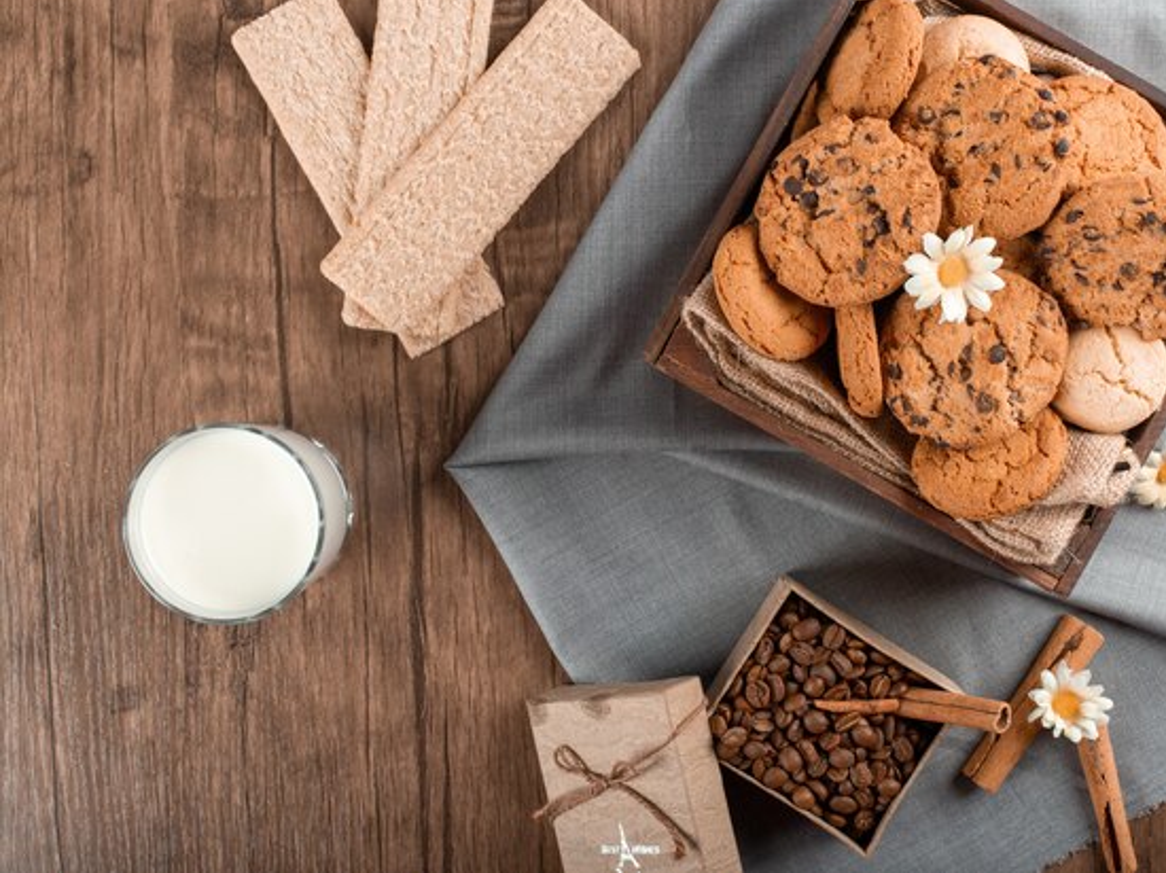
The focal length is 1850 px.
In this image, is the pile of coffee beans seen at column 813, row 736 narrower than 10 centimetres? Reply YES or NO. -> YES
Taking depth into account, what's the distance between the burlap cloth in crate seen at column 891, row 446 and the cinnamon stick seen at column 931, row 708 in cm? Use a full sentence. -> The burlap cloth in crate seen at column 891, row 446 and the cinnamon stick seen at column 931, row 708 are 10.7 centimetres apart.
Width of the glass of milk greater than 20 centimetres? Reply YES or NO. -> NO
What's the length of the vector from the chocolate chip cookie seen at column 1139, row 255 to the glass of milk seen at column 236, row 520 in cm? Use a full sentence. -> The straight-line distance between the chocolate chip cookie seen at column 1139, row 255 and the glass of milk seen at column 236, row 520 is 34.1 centimetres.
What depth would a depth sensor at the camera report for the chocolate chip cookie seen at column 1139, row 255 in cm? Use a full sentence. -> The chocolate chip cookie seen at column 1139, row 255 is at a depth of 58.5 centimetres.
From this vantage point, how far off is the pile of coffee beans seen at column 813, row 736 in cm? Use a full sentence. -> The pile of coffee beans seen at column 813, row 736 has a depth from the camera of 68.5 centimetres.
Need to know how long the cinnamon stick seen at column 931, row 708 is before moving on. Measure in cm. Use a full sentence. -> At full length, the cinnamon stick seen at column 931, row 708 measures close to 7.0 centimetres.
